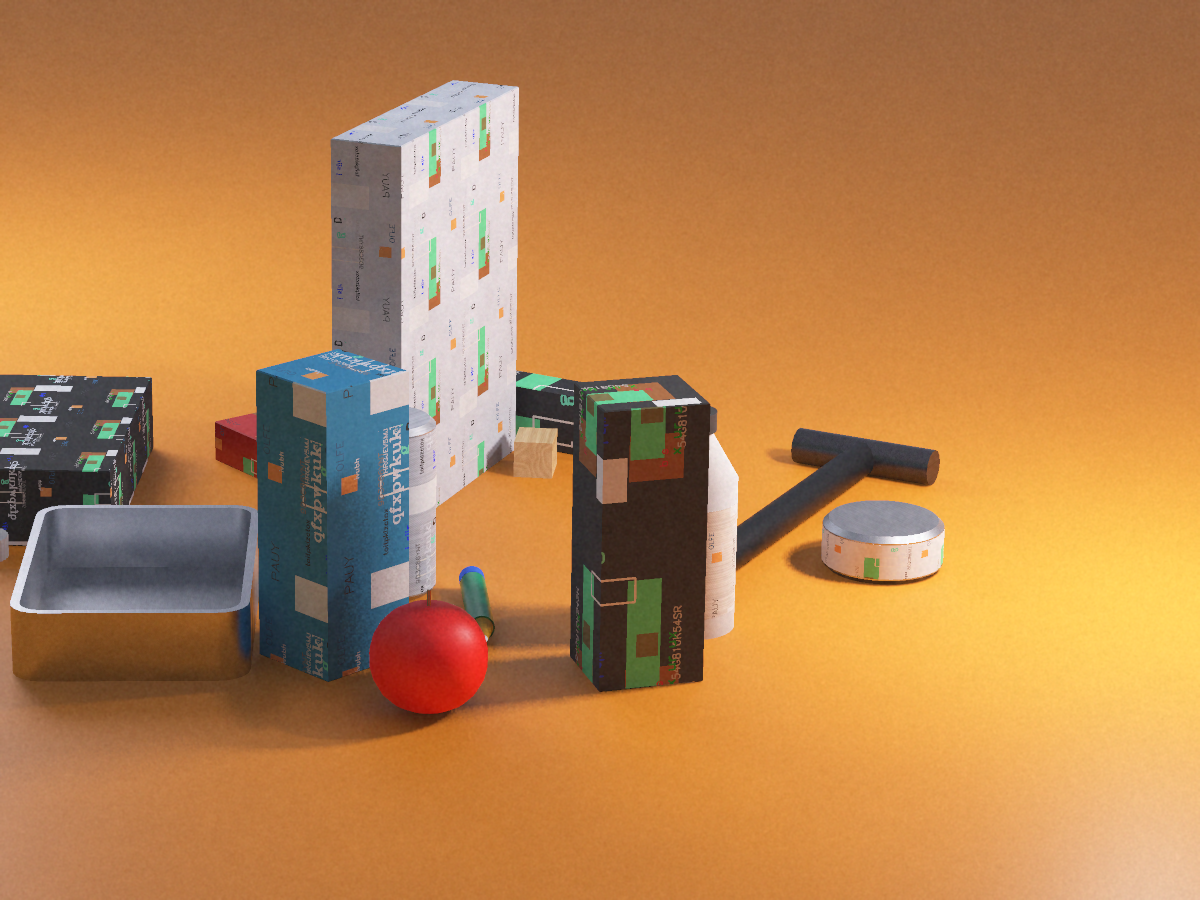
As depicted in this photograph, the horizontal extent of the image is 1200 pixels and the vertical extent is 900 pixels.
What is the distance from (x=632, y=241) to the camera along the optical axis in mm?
3326

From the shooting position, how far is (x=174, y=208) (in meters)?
3.414

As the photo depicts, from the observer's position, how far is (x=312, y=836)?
204.9cm

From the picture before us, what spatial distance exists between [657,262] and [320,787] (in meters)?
1.220

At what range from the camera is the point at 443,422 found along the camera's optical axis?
8.491 ft

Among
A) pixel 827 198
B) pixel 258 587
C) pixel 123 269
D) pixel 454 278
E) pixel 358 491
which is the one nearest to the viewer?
pixel 358 491

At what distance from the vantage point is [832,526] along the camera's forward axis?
247.3 cm

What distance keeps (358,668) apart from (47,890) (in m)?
0.364

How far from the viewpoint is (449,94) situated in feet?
8.566

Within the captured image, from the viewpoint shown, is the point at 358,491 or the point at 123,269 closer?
the point at 358,491

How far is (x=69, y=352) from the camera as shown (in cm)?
295.5

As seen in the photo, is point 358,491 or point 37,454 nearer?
point 358,491

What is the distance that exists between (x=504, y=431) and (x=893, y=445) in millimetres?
294

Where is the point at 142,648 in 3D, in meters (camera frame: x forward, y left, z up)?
(2.263, 0.291, -0.126)

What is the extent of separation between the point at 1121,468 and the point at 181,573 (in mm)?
736

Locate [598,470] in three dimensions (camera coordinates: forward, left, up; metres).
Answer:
(2.227, 0.001, -0.013)

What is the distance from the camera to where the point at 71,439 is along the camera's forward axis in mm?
2554
